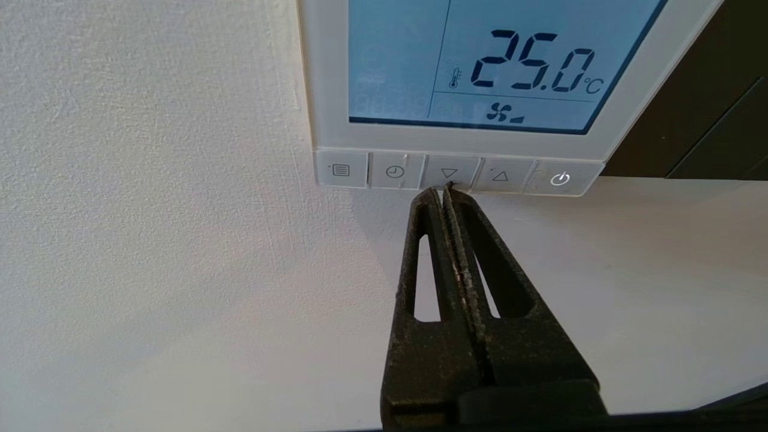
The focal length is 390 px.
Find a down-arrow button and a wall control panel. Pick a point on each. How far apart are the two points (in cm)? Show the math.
Down-arrow button: pixel (449, 173), depth ≈ 11.2 cm
Wall control panel: pixel (480, 141), depth ≈ 10.4 cm
Offset in the image plane ≈ 1.0 cm
Depth offset = 11.2 - 10.4 = 0.8 cm
Straight-line distance = sqrt(offset in the image plane^2 + depth offset^2) = sqrt(1.0^2 + 0.8^2) = 1.3 cm
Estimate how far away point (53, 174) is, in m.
0.128
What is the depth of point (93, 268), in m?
0.168
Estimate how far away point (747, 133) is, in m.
0.113
